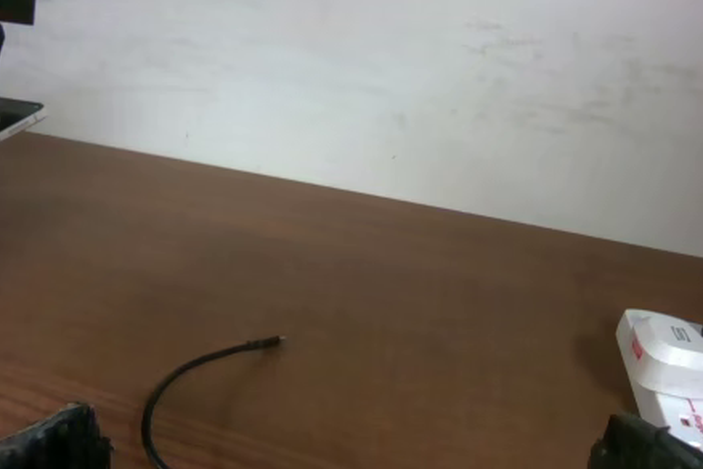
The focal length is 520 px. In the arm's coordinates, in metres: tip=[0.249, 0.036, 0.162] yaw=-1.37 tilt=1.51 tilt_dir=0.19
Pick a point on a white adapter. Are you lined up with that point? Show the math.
White adapter: pixel (689, 370)
Spot straight below the gripper: below the picture
Gap right in the picture ≈ 0.223 m
Gap up in the picture ≈ 0.185 m
Picture right, in the arm's axes = (cos(yaw), sin(yaw)) = (cos(-1.37), sin(-1.37)) = (0.199, -0.980)
Picture up, in the arm's axes = (-sin(yaw), cos(yaw)) = (0.980, 0.199)
Move = gap right × picture right + gap up × picture up = 0.223 × (0.199, -0.980) + 0.185 × (0.980, 0.199) = (0.226, -0.182) m
New position = tip + move = (0.249, 0.036) + (0.226, -0.182) = (0.475, -0.146) m
Length of the move = √(0.226² + (-0.182)²) = 0.290 m
Lined up (within 0.02 m)? 0.290 ≥ 0.02, so no
